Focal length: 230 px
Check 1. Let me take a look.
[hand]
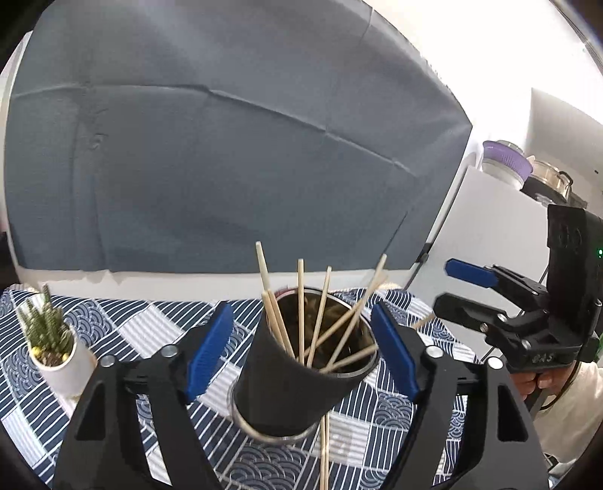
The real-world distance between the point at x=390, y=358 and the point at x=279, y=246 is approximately 39.1 cm.
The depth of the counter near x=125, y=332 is 24.1 cm.
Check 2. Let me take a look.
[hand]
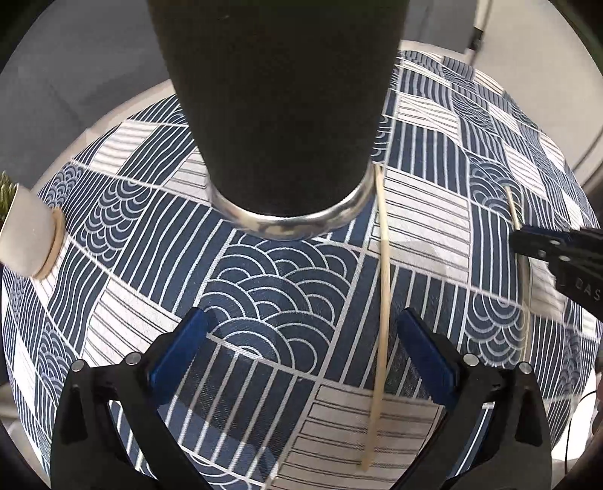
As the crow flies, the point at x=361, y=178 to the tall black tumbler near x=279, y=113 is 8.0 cm.
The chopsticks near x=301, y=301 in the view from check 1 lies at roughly 21.4 cm from the camera.
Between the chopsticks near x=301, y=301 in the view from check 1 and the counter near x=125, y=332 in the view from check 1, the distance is 26.0 cm.
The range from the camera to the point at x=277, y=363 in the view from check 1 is 14.1 cm.
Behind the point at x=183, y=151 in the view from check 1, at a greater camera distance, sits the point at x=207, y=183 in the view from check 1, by 4.7 cm.
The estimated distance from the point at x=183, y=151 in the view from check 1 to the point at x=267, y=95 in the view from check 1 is 15.3 cm.
